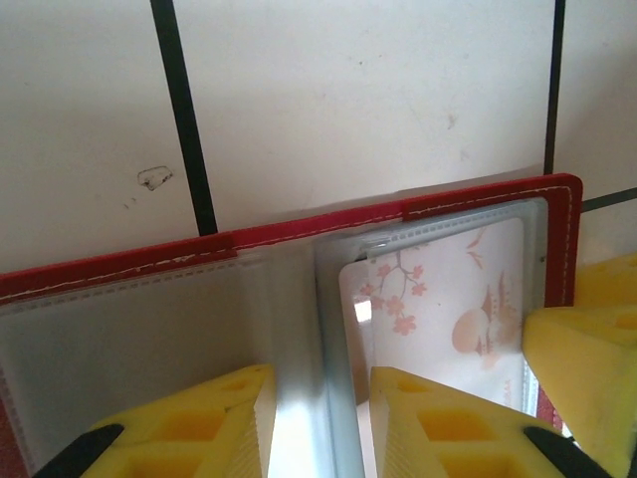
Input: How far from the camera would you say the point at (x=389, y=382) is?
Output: About 8.0cm.
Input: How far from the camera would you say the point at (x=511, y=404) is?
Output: About 12.4cm.
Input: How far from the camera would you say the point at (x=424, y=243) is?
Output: About 9.8cm.
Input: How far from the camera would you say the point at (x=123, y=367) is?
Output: About 8.2cm.
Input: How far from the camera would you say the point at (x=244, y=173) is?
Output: About 8.5cm.
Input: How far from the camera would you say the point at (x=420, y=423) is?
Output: About 6.6cm.
